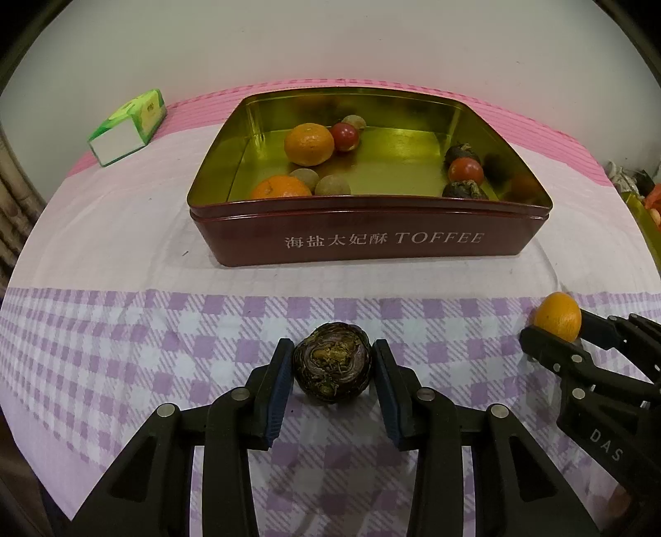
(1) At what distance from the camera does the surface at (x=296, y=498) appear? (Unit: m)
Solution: 0.088 metres.
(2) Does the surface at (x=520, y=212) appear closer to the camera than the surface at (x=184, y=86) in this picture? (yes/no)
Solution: Yes.
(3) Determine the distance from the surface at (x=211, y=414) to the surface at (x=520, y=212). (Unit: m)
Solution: 0.181 metres.
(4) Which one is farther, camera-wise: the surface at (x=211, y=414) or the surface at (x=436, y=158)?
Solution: The surface at (x=436, y=158).
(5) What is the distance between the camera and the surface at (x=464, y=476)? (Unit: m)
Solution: 0.090 metres.
